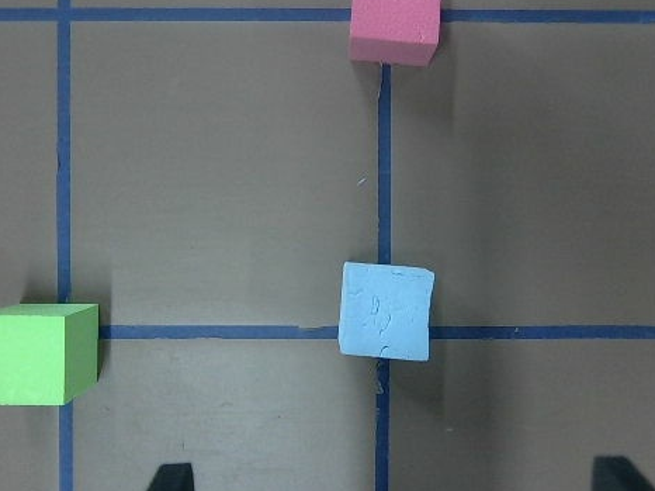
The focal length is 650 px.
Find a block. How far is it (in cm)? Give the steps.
Position in the image: (395, 11)
Edge pixels: (351, 4), (438, 10)
Apparent size = √((438 − 351)² + (10 − 4)²) = 87 px
Actual size ≈ 5.7 cm
Distance from the camera = focal length × actual size / apparent size = 650 × 5.7 / 87 = 42.6 cm
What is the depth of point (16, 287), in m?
0.493
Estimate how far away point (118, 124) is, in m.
0.490
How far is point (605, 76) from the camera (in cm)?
49.1
